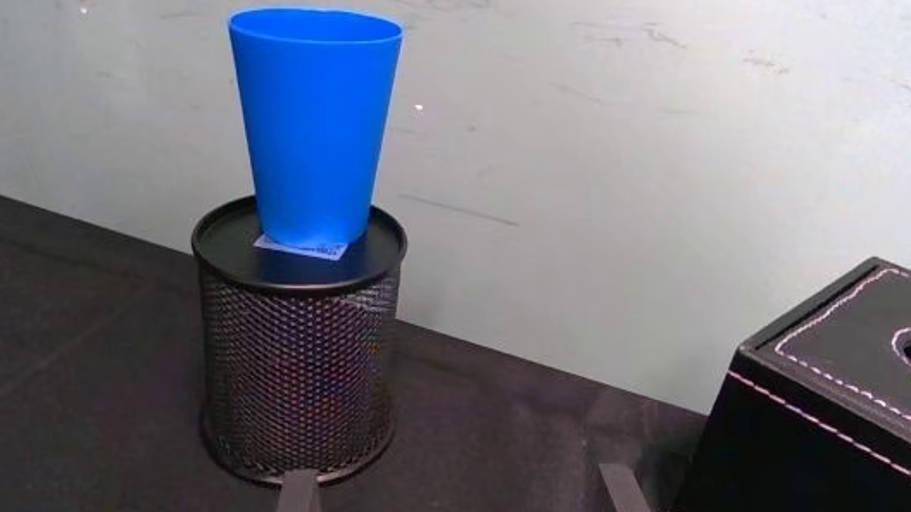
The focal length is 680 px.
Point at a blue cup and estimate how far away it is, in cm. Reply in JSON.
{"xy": [314, 68], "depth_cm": 22.2}
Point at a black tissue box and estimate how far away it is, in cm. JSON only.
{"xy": [825, 469], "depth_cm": 21.6}
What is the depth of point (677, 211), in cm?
55.9
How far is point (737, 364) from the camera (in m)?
0.230
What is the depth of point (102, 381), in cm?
32.6
